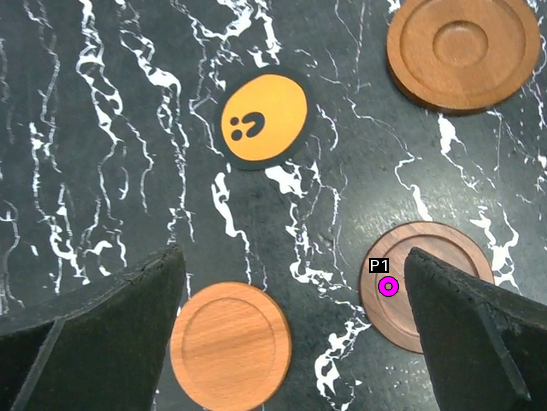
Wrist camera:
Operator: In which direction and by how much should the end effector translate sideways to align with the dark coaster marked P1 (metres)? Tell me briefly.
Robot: 0.064 meters right or so.
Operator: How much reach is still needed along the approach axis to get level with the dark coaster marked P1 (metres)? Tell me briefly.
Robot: Close to 0.040 meters.
